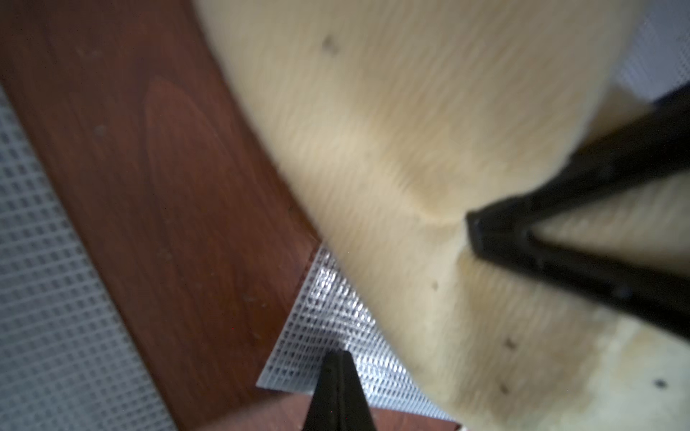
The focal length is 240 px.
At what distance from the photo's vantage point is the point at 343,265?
8.4cm

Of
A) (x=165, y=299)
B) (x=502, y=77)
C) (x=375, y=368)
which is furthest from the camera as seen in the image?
(x=375, y=368)

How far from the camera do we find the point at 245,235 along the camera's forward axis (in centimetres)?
7.7

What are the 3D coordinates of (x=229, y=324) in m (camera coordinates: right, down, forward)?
(-0.038, 0.034, 0.082)

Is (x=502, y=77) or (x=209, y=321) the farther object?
(x=209, y=321)

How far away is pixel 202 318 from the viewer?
0.078m

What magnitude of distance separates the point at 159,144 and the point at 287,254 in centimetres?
4.7

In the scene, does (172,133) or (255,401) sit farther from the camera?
(255,401)

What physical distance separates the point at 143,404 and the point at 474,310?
111mm

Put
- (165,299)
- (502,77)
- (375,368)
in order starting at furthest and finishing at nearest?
(375,368)
(165,299)
(502,77)

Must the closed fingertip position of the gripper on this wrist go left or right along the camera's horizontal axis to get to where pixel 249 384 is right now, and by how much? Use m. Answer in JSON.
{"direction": "left", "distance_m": 0.034}

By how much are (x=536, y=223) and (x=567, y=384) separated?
44 mm

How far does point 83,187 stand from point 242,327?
0.058 meters

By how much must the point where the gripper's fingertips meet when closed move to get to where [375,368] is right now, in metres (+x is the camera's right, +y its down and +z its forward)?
(0.014, 0.011, 0.009)

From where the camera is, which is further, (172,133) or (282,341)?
(282,341)

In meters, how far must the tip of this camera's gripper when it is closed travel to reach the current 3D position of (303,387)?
0.020

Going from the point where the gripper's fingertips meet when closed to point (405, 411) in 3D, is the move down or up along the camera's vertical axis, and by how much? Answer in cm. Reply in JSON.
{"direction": "down", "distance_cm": 3.7}

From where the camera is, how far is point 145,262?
0.070m

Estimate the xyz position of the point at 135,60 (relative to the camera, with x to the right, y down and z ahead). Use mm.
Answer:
(-52, -37, 61)

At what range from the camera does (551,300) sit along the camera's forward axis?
66 millimetres

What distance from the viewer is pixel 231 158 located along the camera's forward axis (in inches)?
2.81

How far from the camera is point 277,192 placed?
77 mm

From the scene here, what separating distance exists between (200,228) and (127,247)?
0.063ft

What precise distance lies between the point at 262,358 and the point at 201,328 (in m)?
0.024

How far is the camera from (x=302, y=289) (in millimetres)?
87

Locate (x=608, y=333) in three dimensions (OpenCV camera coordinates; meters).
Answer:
(0.068, 0.027, 0.061)

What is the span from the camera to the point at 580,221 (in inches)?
2.29
